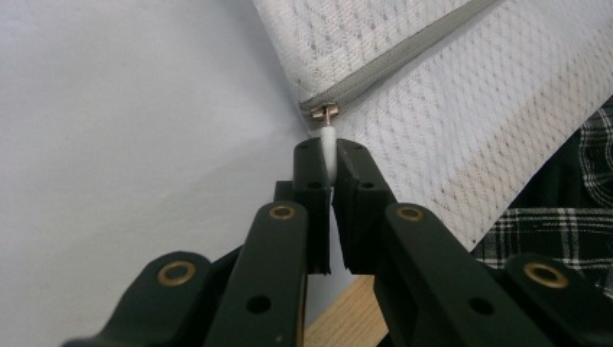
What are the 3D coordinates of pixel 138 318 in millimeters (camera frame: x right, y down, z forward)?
(-27, 23, 49)

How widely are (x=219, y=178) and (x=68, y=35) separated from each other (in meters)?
0.070

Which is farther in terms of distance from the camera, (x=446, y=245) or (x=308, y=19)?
(x=308, y=19)

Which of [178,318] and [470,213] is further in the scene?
[470,213]

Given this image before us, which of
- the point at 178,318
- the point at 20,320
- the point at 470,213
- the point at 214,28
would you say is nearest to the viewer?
the point at 178,318

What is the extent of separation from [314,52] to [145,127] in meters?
0.063

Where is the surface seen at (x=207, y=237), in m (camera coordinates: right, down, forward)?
(-0.033, 0.022, 0.105)

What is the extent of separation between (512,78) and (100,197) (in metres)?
0.196

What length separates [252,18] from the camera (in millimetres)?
128

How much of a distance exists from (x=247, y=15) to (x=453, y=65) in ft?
0.330

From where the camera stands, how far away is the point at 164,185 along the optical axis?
0.104 metres

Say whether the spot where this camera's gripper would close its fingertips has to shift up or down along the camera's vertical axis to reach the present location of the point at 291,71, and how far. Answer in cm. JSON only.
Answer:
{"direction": "up", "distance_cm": 3.7}

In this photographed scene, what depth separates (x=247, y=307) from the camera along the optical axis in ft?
0.165

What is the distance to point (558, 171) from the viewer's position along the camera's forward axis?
24.1 centimetres

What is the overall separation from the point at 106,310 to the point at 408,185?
117 millimetres

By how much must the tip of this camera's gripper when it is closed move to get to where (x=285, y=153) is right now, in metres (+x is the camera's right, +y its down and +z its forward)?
(-0.018, -0.009, 0.007)

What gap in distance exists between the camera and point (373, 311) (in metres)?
0.132

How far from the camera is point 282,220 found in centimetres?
7.1

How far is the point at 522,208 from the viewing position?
0.219m

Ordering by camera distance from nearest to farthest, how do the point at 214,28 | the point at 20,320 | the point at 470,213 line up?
the point at 20,320 → the point at 214,28 → the point at 470,213

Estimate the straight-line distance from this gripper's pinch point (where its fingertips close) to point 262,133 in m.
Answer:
0.032

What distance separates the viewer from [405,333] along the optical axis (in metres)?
0.067

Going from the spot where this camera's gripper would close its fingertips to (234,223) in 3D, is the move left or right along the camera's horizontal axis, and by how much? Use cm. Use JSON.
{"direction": "left", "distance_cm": 3.5}

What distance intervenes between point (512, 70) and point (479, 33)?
27 millimetres

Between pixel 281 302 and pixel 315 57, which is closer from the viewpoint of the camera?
pixel 281 302

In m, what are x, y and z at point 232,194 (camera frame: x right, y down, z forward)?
(-0.026, 0.007, 0.110)

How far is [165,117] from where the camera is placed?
10.9cm
